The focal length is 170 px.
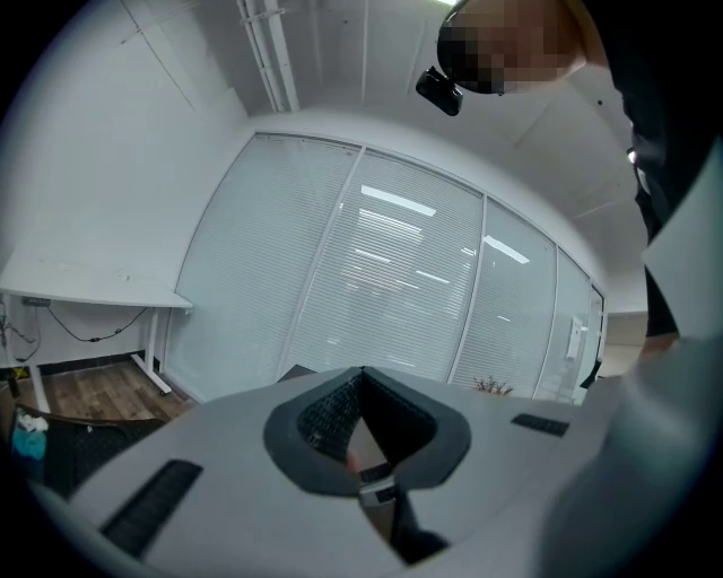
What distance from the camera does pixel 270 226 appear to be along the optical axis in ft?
3.424

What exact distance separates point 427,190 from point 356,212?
57.9 cm

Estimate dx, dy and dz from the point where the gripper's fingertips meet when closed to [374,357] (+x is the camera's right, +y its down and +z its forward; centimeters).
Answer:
(7.3, 38.1, 87.5)

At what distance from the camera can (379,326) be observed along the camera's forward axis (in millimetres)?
1008

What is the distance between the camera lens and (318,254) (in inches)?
40.66

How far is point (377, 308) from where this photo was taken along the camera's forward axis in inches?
40.12

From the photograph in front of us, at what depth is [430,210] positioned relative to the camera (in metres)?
1.113

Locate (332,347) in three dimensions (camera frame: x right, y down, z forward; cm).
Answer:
(-17.0, 36.9, 98.0)

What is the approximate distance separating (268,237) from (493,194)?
1.823 m

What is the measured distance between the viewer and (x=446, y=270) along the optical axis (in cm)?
106.9

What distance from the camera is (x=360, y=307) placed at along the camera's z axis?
3.330 ft

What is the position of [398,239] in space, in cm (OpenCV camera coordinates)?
(24.1, -29.9, 107.4)

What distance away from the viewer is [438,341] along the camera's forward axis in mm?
1015

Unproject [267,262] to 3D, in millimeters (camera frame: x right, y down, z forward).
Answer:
(-609, -151, 1020)

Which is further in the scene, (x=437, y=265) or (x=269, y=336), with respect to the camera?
(x=437, y=265)

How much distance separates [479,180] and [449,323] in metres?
1.285

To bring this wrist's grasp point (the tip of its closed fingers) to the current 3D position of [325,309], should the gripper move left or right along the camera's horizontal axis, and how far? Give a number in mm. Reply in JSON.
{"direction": "left", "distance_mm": 219}

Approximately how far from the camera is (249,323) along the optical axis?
0.978 m

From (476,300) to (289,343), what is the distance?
4.152 feet

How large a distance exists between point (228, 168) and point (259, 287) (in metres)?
1.122

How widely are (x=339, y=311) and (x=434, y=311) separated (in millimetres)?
599

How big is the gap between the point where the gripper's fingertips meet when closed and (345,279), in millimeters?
930

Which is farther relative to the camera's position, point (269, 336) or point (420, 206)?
point (420, 206)

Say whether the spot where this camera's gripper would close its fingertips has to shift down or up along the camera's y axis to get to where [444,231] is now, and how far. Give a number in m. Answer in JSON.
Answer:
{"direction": "up", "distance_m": 0.432}
